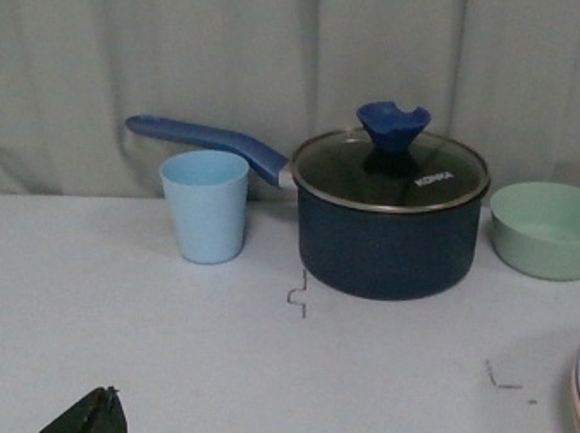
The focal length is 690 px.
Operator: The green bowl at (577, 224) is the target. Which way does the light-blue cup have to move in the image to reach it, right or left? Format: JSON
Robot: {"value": "right"}
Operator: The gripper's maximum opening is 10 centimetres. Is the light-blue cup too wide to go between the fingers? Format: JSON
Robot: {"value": false}
